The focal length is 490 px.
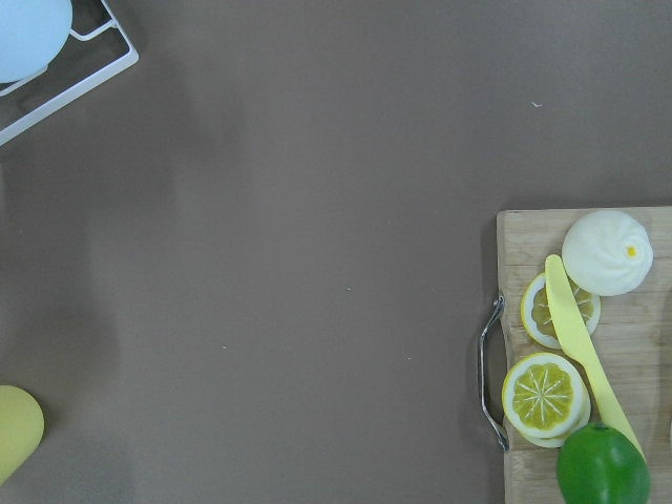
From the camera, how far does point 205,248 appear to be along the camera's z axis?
36.0 centimetres

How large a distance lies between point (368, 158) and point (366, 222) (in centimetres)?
4.8

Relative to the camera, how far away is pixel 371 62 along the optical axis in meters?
0.367

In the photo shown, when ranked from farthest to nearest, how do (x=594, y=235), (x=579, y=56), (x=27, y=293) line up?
(x=579, y=56) > (x=27, y=293) > (x=594, y=235)

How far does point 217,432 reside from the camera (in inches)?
14.11

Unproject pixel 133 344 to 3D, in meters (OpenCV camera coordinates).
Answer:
(-0.148, 0.066, 0.356)

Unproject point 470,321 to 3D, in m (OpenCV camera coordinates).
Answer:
(0.101, 0.051, 0.369)

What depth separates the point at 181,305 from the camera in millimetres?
358

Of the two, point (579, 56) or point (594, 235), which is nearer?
point (594, 235)

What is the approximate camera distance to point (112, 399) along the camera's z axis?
1.165 feet

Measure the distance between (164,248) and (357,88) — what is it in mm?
186

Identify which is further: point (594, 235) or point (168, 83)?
point (168, 83)

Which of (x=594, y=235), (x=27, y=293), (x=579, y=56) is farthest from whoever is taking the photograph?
(x=579, y=56)

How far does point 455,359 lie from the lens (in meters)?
0.368

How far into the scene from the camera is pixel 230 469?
35.9cm

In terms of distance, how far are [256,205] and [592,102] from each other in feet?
0.885

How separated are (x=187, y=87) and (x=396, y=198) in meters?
0.175

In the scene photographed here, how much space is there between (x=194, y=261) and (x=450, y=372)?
0.682 feet

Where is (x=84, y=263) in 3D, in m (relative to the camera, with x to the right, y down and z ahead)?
(-0.183, 0.006, 0.355)

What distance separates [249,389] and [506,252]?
8.40 inches

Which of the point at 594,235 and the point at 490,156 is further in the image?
the point at 490,156

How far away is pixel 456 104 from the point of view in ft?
1.216

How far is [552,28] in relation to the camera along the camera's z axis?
375mm
